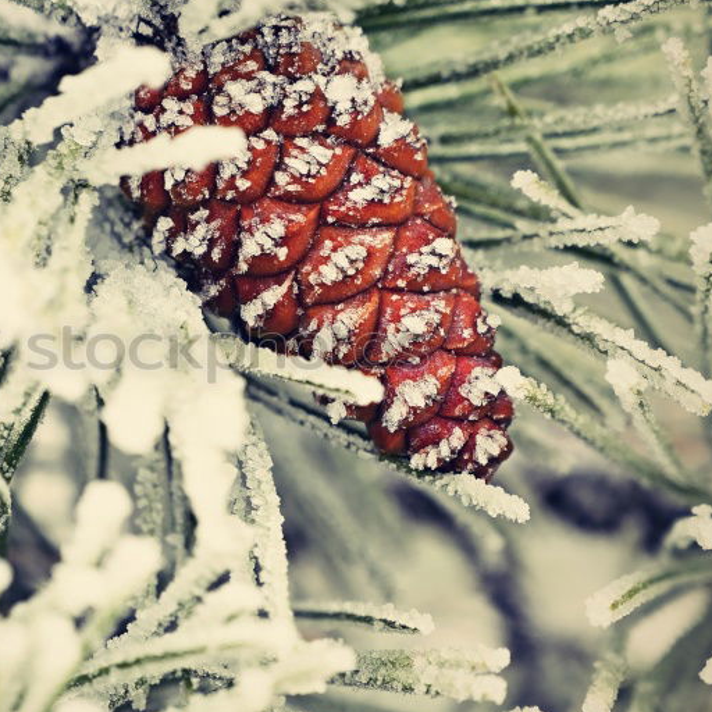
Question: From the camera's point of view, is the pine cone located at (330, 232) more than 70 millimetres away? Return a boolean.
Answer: True

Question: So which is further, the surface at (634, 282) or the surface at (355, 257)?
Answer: The surface at (634, 282).

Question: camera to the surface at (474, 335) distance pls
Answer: 151 millimetres.

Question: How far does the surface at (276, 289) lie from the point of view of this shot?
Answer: 148 millimetres.

